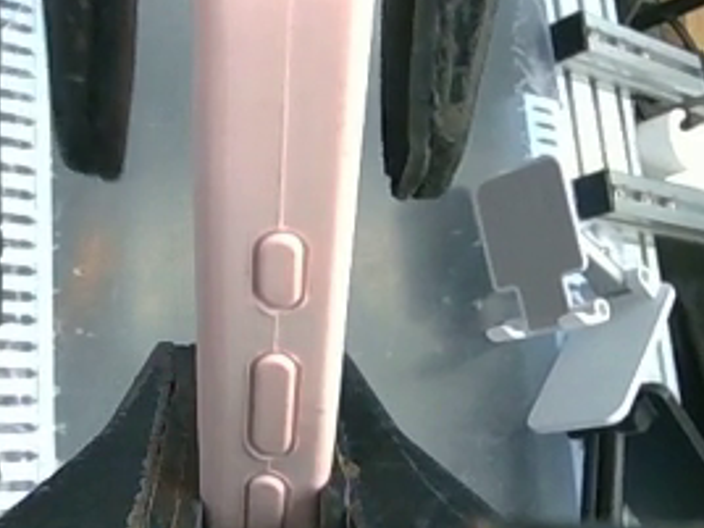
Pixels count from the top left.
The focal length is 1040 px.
Distance of the spot at <148, 130> from the lens?
A. 48 centimetres B. 33 centimetres
A
distance camera the spot at <19, 101>
A. 20 centimetres B. 30 centimetres C. 64 centimetres D. 44 centimetres
D
In this image, which is closer: the spot at <119, 22> or the spot at <634, 371>?
A. the spot at <634, 371> B. the spot at <119, 22>
B
Work out how far the spot at <668, 258> is from the camera's viewpoint.
A. 87 centimetres B. 189 centimetres
A
I'm wondering how far the spot at <689, 193> is from the spot at <119, 22>.
A. 72 centimetres B. 138 centimetres
A
